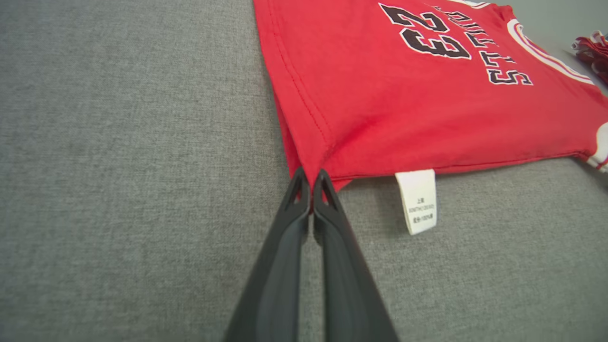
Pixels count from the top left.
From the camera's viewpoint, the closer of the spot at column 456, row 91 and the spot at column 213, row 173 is the spot at column 213, row 173.
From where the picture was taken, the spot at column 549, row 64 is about 28.6 cm away.
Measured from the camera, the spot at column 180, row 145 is 12.0 cm away.
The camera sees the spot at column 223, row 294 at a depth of 9.8 cm.
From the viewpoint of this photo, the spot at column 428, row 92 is 17.6 cm away.
